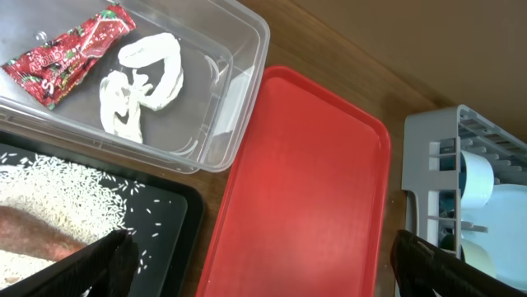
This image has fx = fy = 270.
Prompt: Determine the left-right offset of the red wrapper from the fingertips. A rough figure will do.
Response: Lining my fingers up with the red wrapper takes a sideways move of 223 mm to the left.

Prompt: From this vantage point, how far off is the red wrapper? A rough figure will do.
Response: The red wrapper appears at a camera distance of 274 mm.

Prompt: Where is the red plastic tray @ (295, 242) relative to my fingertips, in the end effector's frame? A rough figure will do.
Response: Using the gripper's own axes, the move from the fingertips to the red plastic tray @ (295, 242) is 47 mm to the right, 228 mm down and 226 mm forward.

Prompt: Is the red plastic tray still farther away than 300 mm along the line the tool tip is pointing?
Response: No.

